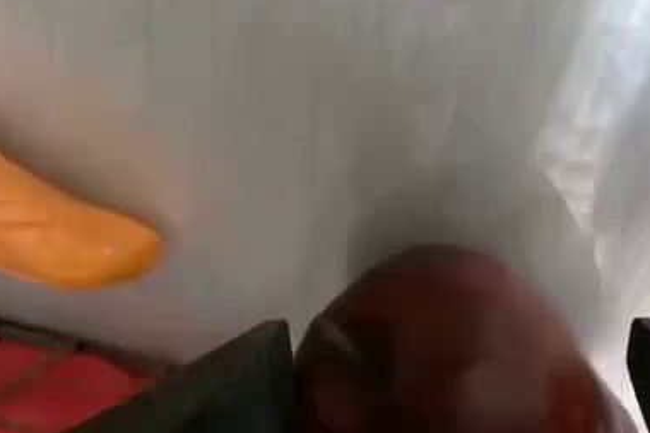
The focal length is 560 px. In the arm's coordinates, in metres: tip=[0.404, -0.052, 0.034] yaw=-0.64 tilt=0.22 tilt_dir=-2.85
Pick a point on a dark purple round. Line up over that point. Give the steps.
Dark purple round: pixel (452, 403)
Spot straight below the gripper: (461, 346)
Gap right in the image ≈ -0.001 m
Gap up in the image ≈ 0.002 m
Image right, in the arm's axes = (cos(yaw), sin(yaw)) = (cos(-0.64), sin(-0.64)) = (0.802, -0.597)
Image up, in the arm's axes = (-sin(yaw), cos(yaw)) = (0.597, 0.802)
Move = gap right · image right + gap up · image up = -0.001 · (0.802, -0.597) + 0.002 · (0.597, 0.802) = (0.000, 0.002) m
Target = tip + move = (0.404, -0.052) + (0.000, 0.002) = (0.404, -0.050) m
Length of the move = √(0.000² + 0.002²) = 0.002 m
Lined up already (within 0.02 m)? 0.002 < 0.02, so yes
